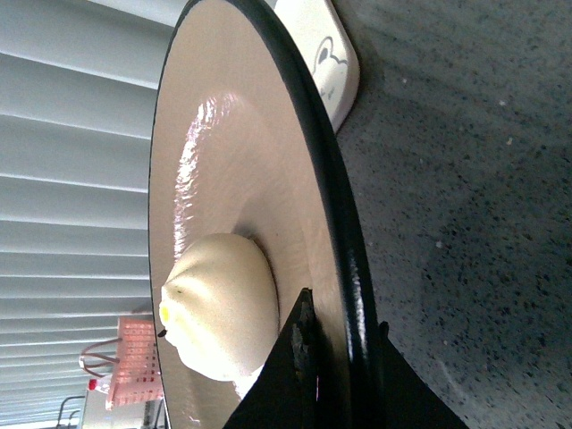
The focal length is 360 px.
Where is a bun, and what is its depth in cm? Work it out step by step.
Position in the image: (218, 303)
Edges: (191, 368), (254, 242)
Apparent size = √((254 − 191)² + (368 − 242)²) = 141 px
Actual size ≈ 5.6 cm
Distance from the camera = focal length × actual size ÷ apparent size = 360 × 5.6 ÷ 141 = 14.3 cm
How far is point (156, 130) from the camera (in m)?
0.230
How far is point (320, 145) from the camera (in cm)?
6.7
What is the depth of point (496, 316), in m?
0.145
